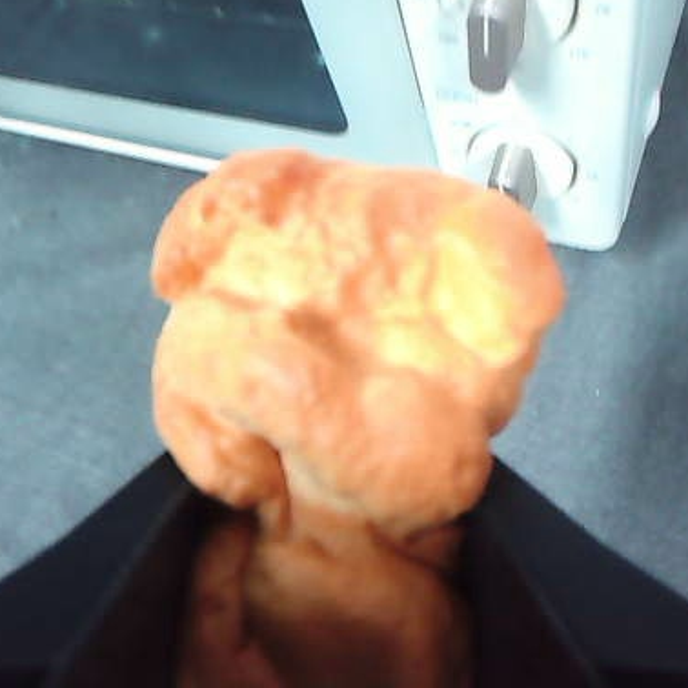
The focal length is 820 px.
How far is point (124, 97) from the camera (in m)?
0.372
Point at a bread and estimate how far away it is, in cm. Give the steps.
Position in the image: (363, 310)
Endpoints: (156, 416), (507, 420)
Size in pixels = √((507 − 156)² + (420 − 416)²) = 351 px
Real size ≈ 4.1 cm
Depth = focal length × real size ÷ size in pixels = 820 × 4.1 ÷ 351 = 9.6 cm
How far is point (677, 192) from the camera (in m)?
0.346
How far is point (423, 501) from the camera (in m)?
0.087
